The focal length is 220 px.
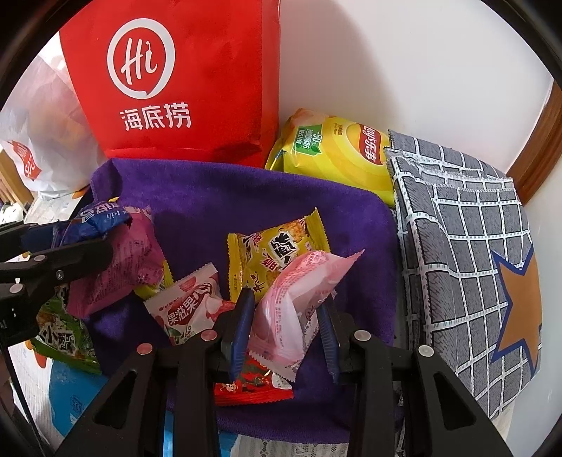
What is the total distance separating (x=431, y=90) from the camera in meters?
0.184

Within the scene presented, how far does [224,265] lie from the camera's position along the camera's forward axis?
0.176 m

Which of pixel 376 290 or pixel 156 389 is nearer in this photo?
pixel 156 389

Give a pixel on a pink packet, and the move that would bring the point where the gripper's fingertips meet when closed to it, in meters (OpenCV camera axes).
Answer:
(295,299), offset (0.003, -0.011, -0.039)

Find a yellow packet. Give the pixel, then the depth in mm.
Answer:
(278,253), 137 mm

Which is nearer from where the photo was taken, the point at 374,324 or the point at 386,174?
the point at 374,324

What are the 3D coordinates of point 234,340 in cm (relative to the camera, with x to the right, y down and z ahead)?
(-1.9, 3.8, 7.5)

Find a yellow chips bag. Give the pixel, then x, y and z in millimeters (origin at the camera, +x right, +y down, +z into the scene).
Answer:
[334,155], at (49, -85, 204)

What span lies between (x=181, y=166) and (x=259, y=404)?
224 mm

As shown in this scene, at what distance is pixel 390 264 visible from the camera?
0.151m

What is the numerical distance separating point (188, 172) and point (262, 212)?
9.0cm

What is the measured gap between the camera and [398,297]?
0.562 ft

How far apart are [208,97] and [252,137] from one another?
54 mm

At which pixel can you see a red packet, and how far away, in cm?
[253,387], 11.8 cm

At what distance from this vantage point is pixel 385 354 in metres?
0.063

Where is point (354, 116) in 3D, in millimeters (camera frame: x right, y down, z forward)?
(94, -166, 248)

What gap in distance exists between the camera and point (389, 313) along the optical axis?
127 millimetres

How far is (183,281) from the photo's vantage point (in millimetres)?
153

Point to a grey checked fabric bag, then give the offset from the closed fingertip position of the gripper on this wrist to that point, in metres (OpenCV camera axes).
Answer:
[457, 246], offset (0.177, -0.029, 0.043)

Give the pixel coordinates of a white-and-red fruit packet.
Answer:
(190, 309)

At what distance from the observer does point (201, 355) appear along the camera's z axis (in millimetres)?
64

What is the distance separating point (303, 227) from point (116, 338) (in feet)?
0.610

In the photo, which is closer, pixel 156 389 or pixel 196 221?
pixel 156 389
